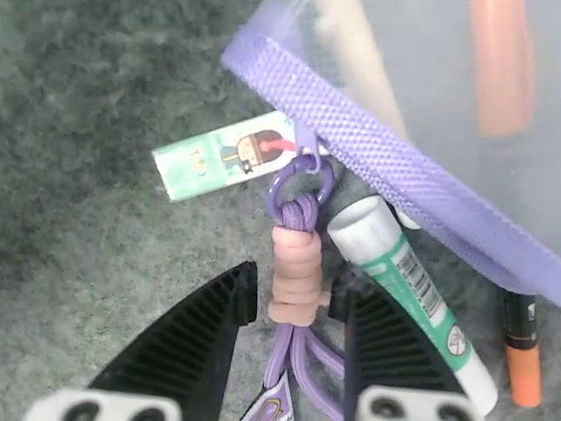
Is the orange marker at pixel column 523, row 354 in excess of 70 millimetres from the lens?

yes

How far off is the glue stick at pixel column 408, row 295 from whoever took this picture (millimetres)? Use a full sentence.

The glue stick at pixel column 408, row 295 has a depth from the camera of 120 millimetres.

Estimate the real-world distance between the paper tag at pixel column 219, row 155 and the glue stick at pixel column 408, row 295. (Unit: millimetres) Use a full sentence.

From the paper tag at pixel column 219, row 155 to the glue stick at pixel column 408, row 295 it is 70 millimetres.

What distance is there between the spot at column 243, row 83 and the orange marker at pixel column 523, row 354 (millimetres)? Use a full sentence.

From the spot at column 243, row 83 to the orange marker at pixel column 523, row 354 it is 131 millimetres.

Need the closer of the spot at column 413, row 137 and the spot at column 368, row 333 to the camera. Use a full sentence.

Looking at the spot at column 413, row 137 and the spot at column 368, row 333, what sits nearer the lens is the spot at column 368, row 333.

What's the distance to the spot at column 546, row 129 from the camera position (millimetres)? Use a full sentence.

The distance between the camera and the spot at column 546, row 129 comes out to 128 millimetres.

